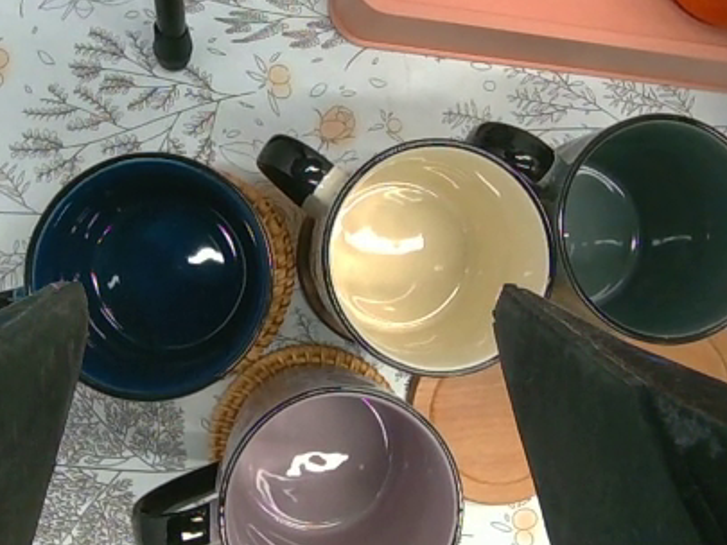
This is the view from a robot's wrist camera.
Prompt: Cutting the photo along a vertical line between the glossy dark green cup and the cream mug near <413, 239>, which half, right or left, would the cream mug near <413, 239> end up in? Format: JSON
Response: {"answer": "left"}

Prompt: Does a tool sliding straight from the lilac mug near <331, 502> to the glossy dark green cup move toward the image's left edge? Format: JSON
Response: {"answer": "no"}

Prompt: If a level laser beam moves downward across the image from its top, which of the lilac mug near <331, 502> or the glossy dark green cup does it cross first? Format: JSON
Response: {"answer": "the glossy dark green cup"}

